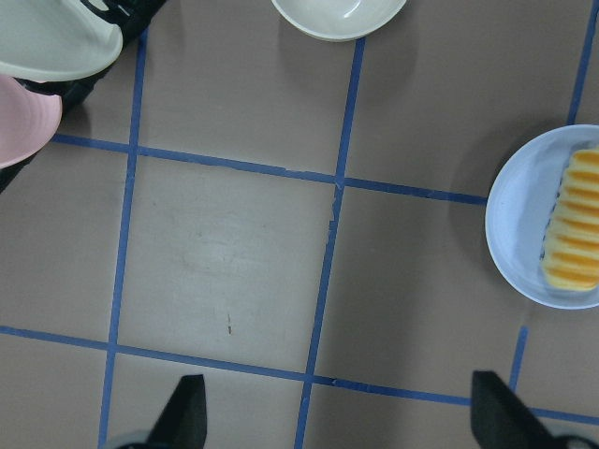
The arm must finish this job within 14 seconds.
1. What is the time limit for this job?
14 seconds.
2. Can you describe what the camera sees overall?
The camera looks down on a pale surface marked with a grid of blue lines. A yellow, ridged piece of what looks like food sits on a white dish at the right, another white dish is at the top, and white and pink dishes rest on something black at the upper left. Two dark gripper fingers show at the bottom edge.
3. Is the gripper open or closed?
It is open.
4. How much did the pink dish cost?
The photo can't show its price.
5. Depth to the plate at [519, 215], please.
493 millimetres
